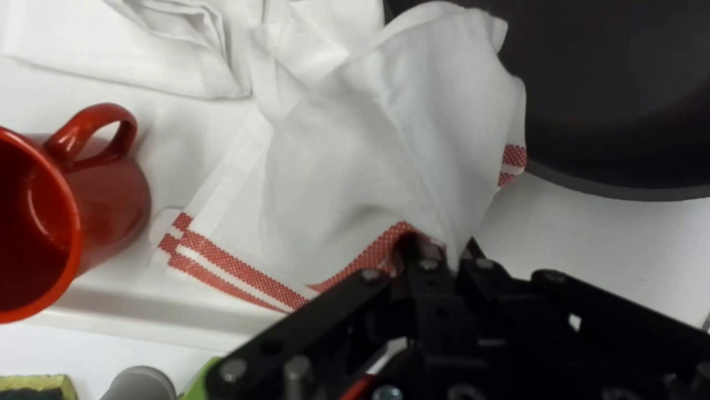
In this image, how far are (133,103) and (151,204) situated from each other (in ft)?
0.211

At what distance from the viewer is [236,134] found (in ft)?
0.839

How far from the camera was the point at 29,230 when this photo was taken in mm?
255

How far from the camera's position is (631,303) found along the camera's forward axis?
0.110 meters

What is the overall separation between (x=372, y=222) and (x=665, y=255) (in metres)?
0.226

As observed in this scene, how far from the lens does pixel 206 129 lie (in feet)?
0.840

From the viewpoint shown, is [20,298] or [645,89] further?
[645,89]

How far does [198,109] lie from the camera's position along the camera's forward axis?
0.254 meters

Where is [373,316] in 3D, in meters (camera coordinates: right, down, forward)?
(0.005, 0.033, 0.117)

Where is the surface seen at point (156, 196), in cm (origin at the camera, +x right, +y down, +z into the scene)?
(-12.7, -0.2, 26.2)

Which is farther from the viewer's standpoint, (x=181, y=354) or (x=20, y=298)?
(x=181, y=354)

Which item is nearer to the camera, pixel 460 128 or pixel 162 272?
pixel 460 128

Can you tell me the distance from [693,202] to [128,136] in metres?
0.350

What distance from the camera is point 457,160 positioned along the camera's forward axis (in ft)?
0.487

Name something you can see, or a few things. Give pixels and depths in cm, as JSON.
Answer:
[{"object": "red mug", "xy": [105, 205], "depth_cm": 20.5}, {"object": "pan", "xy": [610, 83], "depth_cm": 24.5}]

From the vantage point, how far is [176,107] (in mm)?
253

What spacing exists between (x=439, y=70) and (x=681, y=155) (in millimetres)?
176

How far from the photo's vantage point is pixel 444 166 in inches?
5.72
